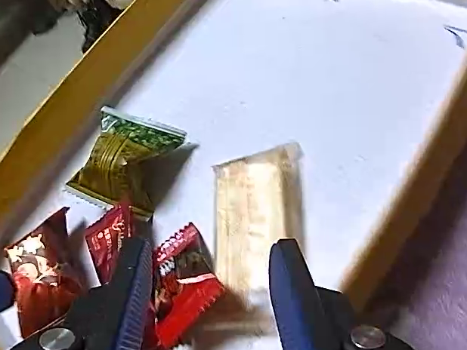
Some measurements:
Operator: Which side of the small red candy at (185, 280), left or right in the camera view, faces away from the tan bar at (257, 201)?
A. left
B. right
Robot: A
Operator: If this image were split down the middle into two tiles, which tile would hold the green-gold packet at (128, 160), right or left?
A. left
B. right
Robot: A
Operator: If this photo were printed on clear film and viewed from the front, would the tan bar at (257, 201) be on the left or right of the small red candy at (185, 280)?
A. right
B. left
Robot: A
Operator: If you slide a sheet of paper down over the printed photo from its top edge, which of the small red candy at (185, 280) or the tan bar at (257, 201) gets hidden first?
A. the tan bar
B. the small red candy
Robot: A
